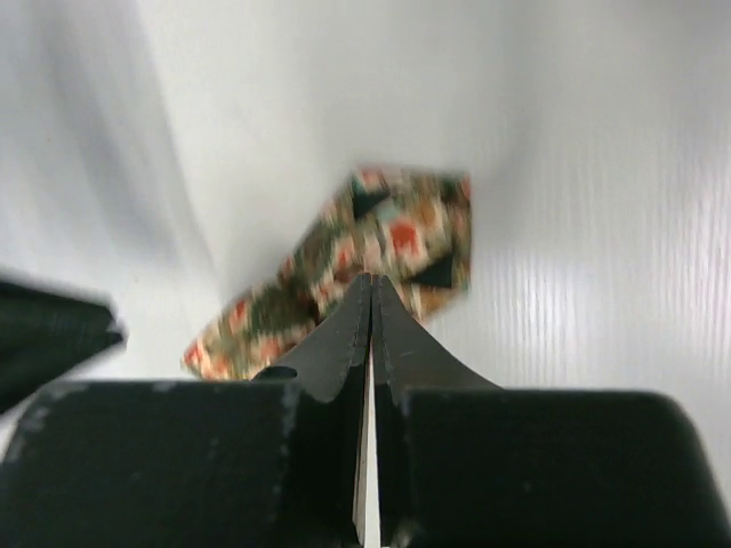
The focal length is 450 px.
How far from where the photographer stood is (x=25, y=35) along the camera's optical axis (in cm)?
30.2

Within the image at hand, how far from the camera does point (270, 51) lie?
22.4 cm

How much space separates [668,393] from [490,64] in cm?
15.3

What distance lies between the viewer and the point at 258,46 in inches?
8.92

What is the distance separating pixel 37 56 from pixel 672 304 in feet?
1.32

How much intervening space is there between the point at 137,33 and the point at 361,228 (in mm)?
185

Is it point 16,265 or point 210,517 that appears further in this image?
point 16,265

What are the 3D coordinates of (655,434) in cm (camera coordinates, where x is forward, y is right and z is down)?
(3.4, 2.2, 1.2)

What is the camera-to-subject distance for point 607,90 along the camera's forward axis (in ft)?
0.55

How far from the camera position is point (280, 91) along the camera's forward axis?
22.7 centimetres

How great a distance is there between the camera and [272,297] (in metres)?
0.23

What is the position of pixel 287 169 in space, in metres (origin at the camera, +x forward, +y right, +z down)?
(0.236, -0.044, -0.057)

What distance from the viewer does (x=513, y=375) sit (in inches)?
8.20

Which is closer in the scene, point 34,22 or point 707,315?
point 707,315

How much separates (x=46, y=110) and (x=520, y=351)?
1.145 feet

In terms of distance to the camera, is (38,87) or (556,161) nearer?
(556,161)

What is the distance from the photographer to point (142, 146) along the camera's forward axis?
10.94 inches

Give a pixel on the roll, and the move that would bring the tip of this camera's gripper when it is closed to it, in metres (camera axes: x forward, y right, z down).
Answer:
[404, 234], offset (0.054, 0.017, -0.036)
